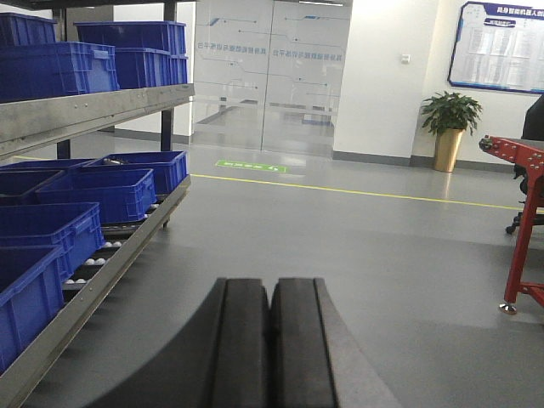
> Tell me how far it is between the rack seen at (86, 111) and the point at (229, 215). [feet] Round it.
6 feet.
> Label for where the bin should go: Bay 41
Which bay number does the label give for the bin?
The label says the bin should go in bay 41.
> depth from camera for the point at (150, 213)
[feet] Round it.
6 feet.
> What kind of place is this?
An indoor workshop or warehouse space
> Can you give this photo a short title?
Wide floor beside a rack of bins
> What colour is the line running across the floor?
The line across the floor is yellow.
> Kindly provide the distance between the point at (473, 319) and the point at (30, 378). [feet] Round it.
6 feet.
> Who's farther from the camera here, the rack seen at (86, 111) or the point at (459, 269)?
The point at (459, 269).
